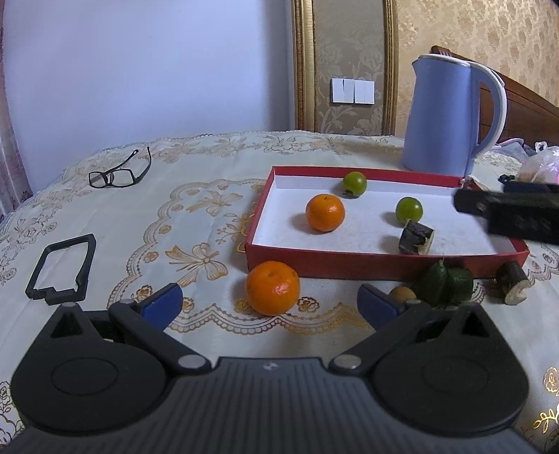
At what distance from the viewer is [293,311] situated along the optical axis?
209 mm

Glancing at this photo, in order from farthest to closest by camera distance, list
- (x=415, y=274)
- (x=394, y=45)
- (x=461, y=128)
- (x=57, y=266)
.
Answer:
(x=394, y=45)
(x=461, y=128)
(x=57, y=266)
(x=415, y=274)

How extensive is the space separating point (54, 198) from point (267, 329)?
0.524 m

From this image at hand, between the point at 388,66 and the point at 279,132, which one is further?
the point at 388,66

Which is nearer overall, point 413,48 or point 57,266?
point 57,266

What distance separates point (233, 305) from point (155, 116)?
899 millimetres

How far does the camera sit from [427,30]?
77.1 cm

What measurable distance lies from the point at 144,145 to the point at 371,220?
626 mm

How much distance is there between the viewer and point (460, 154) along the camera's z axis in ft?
1.256

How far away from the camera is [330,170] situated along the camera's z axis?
14.61 inches

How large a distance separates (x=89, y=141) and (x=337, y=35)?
1.026 metres

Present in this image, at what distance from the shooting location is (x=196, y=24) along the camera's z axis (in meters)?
0.697

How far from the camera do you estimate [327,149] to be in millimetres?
535

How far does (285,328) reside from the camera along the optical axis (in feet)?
0.638

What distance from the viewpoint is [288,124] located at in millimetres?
960

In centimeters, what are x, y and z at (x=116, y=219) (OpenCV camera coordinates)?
(-23.1, -0.9, 32.7)

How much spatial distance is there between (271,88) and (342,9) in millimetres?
411

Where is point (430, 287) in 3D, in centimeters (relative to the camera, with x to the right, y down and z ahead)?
(12.8, 5.2, 19.5)

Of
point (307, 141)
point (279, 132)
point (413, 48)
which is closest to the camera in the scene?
point (307, 141)

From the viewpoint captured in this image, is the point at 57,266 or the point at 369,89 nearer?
the point at 57,266

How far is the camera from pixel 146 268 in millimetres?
248

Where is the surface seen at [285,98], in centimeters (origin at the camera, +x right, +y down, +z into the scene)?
(2.5, -47.6, 90.3)

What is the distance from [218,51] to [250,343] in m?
0.936
